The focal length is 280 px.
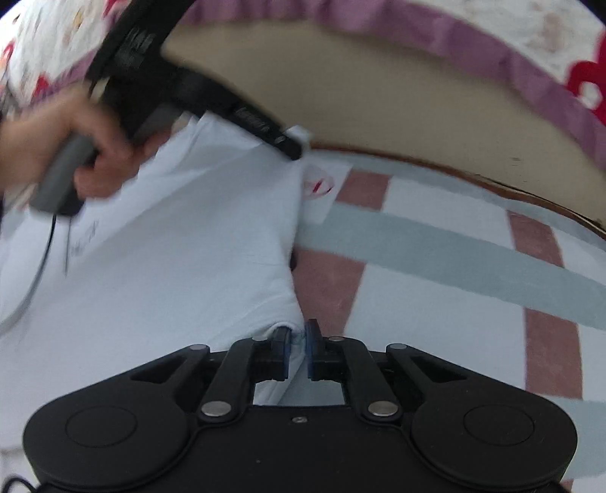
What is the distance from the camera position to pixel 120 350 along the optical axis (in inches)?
5.93

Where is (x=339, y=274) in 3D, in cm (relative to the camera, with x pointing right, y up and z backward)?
(2.8, -0.6, -19.6)

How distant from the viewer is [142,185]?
282mm

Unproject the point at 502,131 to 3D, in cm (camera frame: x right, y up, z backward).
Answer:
(23.0, 15.2, -23.1)

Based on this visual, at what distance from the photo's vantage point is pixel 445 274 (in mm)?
190

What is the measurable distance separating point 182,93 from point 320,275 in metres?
0.153

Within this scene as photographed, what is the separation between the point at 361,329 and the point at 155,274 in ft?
0.471

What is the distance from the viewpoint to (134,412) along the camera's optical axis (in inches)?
1.92

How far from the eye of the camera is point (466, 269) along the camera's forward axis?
7.54 inches

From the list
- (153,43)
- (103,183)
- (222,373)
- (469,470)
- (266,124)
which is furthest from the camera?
(266,124)

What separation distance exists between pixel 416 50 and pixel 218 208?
0.259 metres

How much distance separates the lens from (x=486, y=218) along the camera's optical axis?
229 millimetres

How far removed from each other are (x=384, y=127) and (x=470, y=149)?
108 millimetres

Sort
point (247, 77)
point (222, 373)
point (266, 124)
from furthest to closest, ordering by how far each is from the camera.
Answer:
point (247, 77)
point (266, 124)
point (222, 373)

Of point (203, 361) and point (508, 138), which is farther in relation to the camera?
point (508, 138)

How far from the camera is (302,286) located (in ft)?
0.628

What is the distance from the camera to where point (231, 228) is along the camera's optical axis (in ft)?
0.718

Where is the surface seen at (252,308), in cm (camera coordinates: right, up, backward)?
(-2.6, -2.4, -15.4)

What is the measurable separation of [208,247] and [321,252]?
0.271 ft

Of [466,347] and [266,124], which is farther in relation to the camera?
[266,124]

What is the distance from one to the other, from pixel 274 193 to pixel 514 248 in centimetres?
22.4

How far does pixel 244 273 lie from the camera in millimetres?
172

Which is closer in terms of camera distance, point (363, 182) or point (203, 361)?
point (203, 361)
